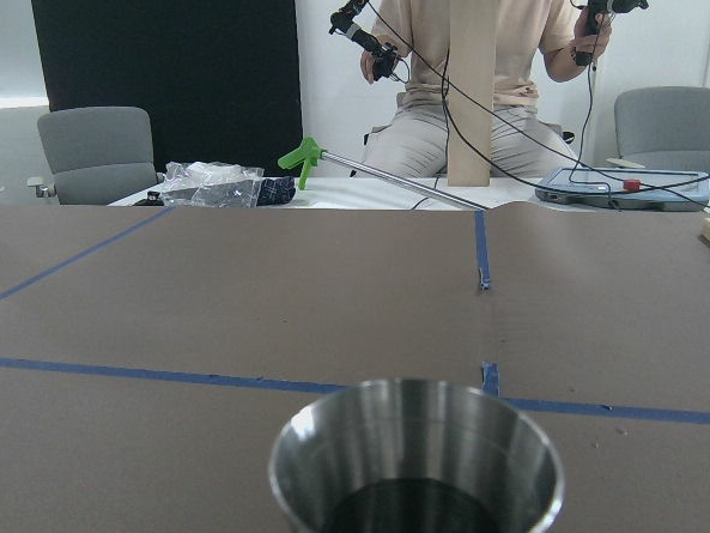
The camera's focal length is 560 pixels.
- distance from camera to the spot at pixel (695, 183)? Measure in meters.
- About 1.057 m.
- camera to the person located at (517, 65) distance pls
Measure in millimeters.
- About 1606 mm.
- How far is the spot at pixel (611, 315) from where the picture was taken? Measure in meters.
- About 0.398 m.
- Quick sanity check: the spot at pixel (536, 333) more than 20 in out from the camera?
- No.
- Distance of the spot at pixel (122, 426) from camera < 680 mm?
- Yes.
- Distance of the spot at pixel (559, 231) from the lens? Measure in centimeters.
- About 58.3 cm.
